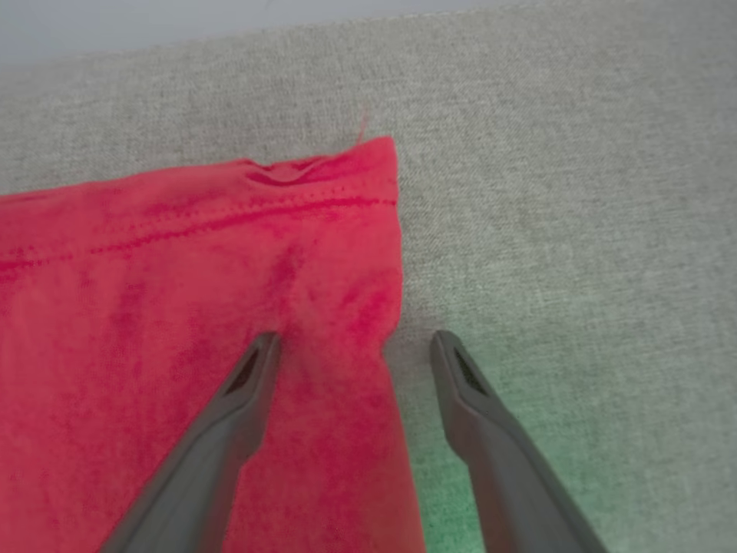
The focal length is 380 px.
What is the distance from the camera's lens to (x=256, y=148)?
140 mm

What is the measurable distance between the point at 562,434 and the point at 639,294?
0.186 feet

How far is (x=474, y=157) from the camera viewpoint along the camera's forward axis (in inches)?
5.67

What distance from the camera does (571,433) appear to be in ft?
0.417

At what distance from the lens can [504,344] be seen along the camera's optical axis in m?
0.131

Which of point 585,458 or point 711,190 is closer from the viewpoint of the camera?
point 585,458

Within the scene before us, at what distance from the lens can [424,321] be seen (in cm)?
13.2

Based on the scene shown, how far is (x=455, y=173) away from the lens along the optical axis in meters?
0.142

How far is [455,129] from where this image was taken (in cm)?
14.4

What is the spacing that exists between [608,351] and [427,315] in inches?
2.44

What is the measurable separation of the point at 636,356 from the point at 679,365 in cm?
1.6

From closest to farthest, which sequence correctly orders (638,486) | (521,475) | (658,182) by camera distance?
(521,475)
(638,486)
(658,182)

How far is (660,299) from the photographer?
0.139 metres

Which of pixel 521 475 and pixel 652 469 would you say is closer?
pixel 521 475

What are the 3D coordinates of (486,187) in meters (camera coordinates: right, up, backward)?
(0.043, 0.033, -0.142)

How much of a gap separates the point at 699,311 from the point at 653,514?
0.071 m

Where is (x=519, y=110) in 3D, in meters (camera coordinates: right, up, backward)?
(0.058, 0.064, -0.149)

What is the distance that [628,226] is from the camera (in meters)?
0.143

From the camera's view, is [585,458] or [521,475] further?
[585,458]

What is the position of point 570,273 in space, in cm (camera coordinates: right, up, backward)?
(7.0, 0.1, -13.8)

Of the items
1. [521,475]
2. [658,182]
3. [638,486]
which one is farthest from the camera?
[658,182]

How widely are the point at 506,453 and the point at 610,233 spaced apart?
0.107m
